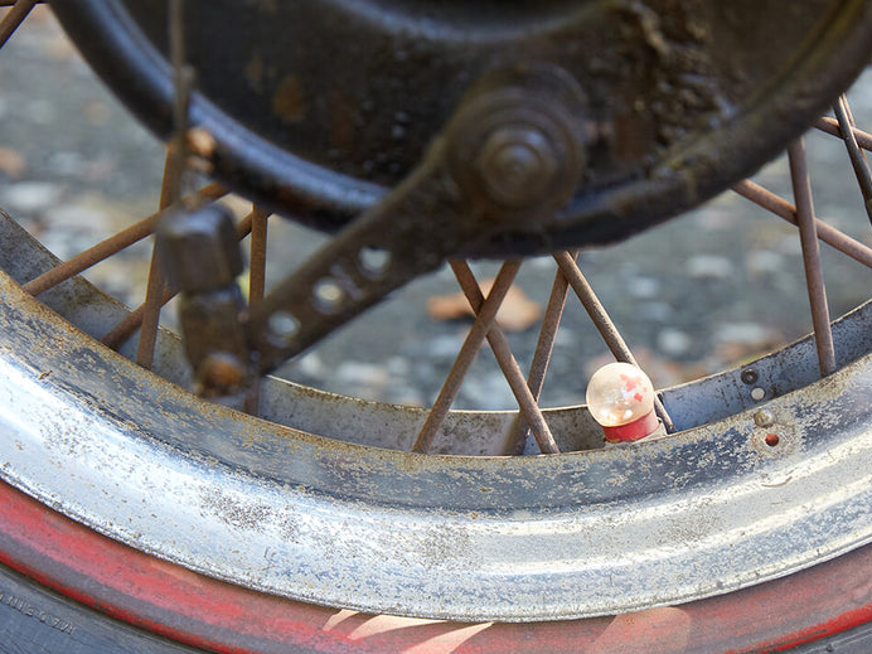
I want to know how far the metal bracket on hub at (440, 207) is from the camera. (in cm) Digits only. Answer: 37.5
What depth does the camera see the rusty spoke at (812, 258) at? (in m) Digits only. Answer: 0.504
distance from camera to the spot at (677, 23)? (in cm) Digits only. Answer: 37.8
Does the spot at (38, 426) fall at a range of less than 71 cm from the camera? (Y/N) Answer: Y.
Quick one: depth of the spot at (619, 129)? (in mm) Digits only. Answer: 385
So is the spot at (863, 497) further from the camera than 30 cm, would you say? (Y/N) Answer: Y.
